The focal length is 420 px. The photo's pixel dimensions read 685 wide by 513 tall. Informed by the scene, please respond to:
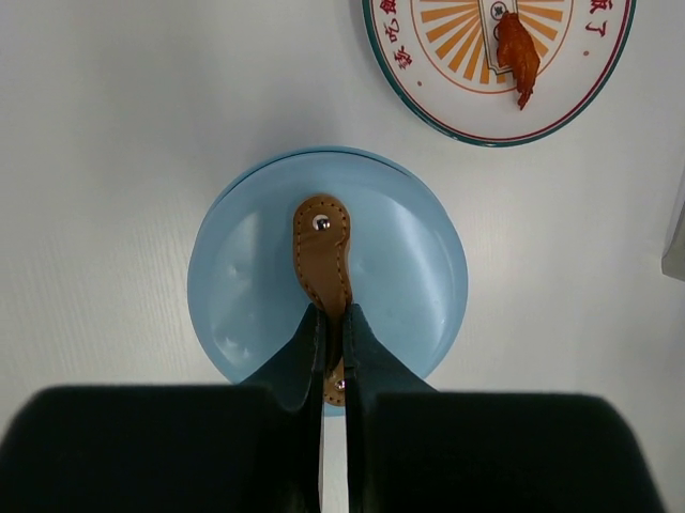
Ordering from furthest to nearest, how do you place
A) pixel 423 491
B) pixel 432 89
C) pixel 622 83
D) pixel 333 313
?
pixel 622 83 → pixel 432 89 → pixel 333 313 → pixel 423 491

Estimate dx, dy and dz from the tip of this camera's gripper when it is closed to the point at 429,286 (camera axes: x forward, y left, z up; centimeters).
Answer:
(0.3, -3.3, 1.0)

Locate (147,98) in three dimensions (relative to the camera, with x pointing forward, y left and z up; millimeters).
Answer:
(270, 129, 106)

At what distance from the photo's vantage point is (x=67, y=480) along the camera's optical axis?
0.099 feet

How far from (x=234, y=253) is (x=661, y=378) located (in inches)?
17.84

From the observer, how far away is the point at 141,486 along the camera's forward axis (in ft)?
0.098

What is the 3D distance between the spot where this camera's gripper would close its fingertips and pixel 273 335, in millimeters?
25

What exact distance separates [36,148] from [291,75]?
0.172m

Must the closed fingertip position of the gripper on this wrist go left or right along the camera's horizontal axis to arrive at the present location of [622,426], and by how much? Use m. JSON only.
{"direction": "right", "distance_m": 0.024}

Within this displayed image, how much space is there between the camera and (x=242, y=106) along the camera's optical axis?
0.282 metres

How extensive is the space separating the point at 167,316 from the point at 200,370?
0.049 m

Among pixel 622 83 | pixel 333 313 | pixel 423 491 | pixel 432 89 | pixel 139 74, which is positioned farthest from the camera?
pixel 622 83

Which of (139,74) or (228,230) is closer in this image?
(228,230)

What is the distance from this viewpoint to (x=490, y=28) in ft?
0.965

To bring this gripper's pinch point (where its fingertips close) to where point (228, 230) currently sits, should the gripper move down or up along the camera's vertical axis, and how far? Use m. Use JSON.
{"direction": "up", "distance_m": 0.030}

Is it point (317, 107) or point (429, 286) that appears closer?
point (429, 286)

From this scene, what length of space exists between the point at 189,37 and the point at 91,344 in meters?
0.224

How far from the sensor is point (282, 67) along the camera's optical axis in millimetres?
281

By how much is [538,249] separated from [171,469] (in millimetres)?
364

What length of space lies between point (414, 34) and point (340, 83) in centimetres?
6.1

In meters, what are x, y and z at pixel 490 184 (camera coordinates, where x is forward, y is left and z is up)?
(0.328, -0.115, 0.060)

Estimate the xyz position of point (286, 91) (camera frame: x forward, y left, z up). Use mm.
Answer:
(285, 40, 116)

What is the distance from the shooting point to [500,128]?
304mm

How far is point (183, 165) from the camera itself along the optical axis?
0.931 feet

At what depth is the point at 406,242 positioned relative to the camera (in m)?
0.147

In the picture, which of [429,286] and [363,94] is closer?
[429,286]

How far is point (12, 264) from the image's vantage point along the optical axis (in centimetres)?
27.8
